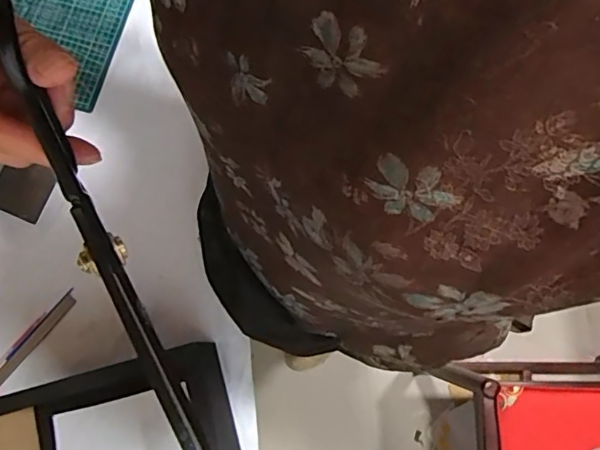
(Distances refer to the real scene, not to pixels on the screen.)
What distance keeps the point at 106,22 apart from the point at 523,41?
77.5 cm

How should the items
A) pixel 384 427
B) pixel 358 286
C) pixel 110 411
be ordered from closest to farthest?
pixel 358 286, pixel 110 411, pixel 384 427

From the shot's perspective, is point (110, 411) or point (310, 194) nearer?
point (310, 194)

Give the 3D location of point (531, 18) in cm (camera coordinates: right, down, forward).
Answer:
(6.7, -6.0, 15.4)

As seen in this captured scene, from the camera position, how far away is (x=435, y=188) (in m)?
0.204

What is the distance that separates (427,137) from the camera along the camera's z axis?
0.635 ft

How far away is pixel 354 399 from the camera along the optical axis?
1355 mm

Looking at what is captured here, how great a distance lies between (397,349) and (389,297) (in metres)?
0.229

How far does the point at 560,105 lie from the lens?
16.8cm

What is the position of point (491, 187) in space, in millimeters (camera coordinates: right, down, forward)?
(70, -14, 195)

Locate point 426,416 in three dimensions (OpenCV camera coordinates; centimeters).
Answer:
(32.4, 49.3, 135.6)

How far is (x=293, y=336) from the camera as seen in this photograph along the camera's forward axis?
1.826ft

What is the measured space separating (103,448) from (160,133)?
444 millimetres

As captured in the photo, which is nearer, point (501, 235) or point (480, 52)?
point (480, 52)

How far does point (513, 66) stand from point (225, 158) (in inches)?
7.81

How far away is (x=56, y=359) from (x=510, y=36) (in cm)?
68.9

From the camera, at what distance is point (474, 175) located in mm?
195

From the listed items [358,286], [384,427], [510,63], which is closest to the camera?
[510,63]

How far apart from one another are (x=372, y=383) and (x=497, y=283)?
1206 mm

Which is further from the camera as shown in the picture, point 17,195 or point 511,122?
point 17,195

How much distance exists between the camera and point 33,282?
0.704 m

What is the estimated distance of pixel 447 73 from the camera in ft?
0.584

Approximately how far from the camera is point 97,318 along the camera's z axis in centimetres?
69.4
